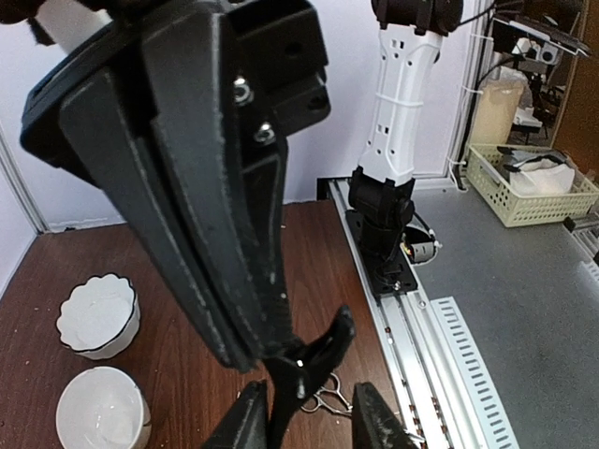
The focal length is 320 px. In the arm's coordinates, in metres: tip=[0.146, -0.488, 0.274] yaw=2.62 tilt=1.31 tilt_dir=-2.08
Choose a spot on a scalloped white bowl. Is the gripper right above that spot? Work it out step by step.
Scalloped white bowl: at (98, 320)
Where the gripper would land: (311, 397)
Offset right in the image ≈ -0.330 m
Offset up in the image ≈ 0.178 m
Image right, in the arm's axes = (cos(yaw), sin(yaw)) = (cos(2.62), sin(2.62)) = (-0.867, 0.498)
Image up, in the arm's axes = (-sin(yaw), cos(yaw)) = (-0.498, -0.867)
Move = offset right · image right + offset up · image up = -0.330 · (-0.867, 0.498) + 0.178 · (-0.498, -0.867) = (0.197, -0.319) m
Goal = tip + move = (0.146, -0.488) + (0.197, -0.319) = (0.343, -0.807) m
Length of the move = √(0.197² + (-0.319)²) = 0.375 m
Lined up (within 0.02 m)? 0.375 ≥ 0.02, so no
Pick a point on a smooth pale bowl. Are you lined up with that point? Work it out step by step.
Smooth pale bowl: at (103, 412)
Where the gripper would land: (311, 397)
Offset right in the image ≈ -0.256 m
Offset up in the image ≈ 0.041 m (measured parallel to the ground, though from here the point appears below the landing spot)
Image right, in the arm's axes = (cos(yaw), sin(yaw)) = (cos(2.62), sin(2.62)) = (-0.867, 0.498)
Image up, in the arm's axes = (-sin(yaw), cos(yaw)) = (-0.498, -0.867)
Move = offset right · image right + offset up · image up = -0.256 · (-0.867, 0.498) + 0.041 · (-0.498, -0.867) = (0.202, -0.163) m
Goal = tip + move = (0.146, -0.488) + (0.202, -0.163) = (0.348, -0.651) m
Length of the move = √(0.202² + (-0.163)²) = 0.260 m
Lined up (within 0.02 m)? 0.260 ≥ 0.02, so no
